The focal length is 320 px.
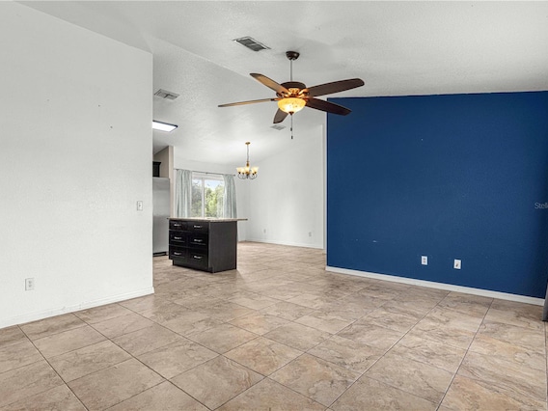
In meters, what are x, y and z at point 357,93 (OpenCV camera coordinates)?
(1.22, -1.65, 4.81)

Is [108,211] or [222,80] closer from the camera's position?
[108,211]

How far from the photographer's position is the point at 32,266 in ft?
9.74

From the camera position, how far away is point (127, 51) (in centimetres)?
367

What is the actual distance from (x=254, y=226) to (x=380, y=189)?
5667 mm

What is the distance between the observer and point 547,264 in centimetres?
387

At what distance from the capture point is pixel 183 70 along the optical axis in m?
4.43

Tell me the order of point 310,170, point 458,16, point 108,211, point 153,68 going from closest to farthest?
point 458,16, point 108,211, point 153,68, point 310,170

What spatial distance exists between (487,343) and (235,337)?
2.08 meters

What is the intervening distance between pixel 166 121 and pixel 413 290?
503 centimetres

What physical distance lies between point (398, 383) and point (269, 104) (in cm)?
487

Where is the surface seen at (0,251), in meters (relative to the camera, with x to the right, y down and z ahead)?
(-2.43, 0.41, 2.78)

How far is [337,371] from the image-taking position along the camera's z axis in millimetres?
2194

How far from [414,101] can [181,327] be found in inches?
166

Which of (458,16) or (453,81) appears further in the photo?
(453,81)

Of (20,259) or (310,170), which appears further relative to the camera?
(310,170)

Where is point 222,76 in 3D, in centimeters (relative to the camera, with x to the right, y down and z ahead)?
(-76, -188, 469)

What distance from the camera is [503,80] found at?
3.70m

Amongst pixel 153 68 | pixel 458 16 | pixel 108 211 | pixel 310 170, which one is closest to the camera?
pixel 458 16

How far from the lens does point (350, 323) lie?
309 cm

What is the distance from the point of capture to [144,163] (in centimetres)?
384

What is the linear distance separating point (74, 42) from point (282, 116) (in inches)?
93.2

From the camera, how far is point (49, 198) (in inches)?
121
